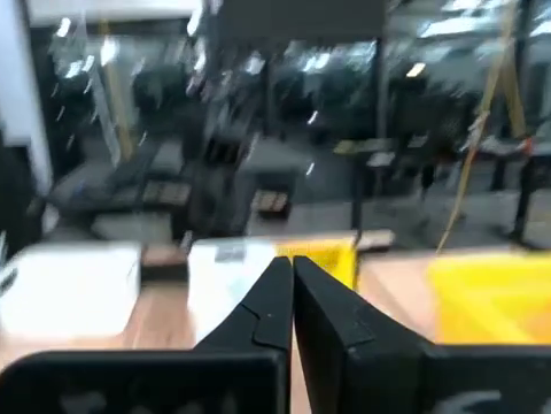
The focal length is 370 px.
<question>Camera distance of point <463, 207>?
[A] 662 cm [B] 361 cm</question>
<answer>B</answer>
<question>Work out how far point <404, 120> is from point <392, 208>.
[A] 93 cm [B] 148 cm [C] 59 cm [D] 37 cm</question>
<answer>B</answer>
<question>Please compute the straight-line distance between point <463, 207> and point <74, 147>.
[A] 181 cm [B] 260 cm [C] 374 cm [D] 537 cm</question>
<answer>C</answer>
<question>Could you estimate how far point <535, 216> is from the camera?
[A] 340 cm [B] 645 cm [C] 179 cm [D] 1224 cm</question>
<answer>A</answer>
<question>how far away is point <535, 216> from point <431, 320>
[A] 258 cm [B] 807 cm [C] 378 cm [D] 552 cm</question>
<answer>C</answer>
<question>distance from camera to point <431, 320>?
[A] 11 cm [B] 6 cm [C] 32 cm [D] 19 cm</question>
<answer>C</answer>
